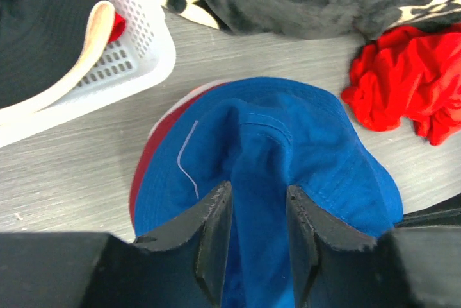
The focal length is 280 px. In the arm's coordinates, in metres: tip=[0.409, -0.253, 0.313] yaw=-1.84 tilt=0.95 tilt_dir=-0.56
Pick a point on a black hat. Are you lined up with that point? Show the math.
Black hat: at (40, 29)
Going straight down, the gripper lands at: (190, 171)
Gap right in the picture ≈ -0.174 m
Gap up in the picture ≈ 0.166 m
Picture right, in the arm's axes = (cos(yaw), sin(yaw)) = (cos(-1.84), sin(-1.84)) = (-0.266, -0.964)
Picture up, in the arm's axes = (-sin(yaw), cos(yaw)) = (0.964, -0.266)
Move = gap right * picture right + gap up * picture up = -0.174 * (-0.266, -0.964) + 0.166 * (0.964, -0.266) = (0.206, 0.124) m
New position = tip + move = (0.409, -0.253) + (0.206, 0.124) = (0.615, -0.129) m
Length of the move = sqrt(0.206^2 + 0.124^2) = 0.240 m
Lined up (within 0.02 m)? 0.240 >= 0.02, so no
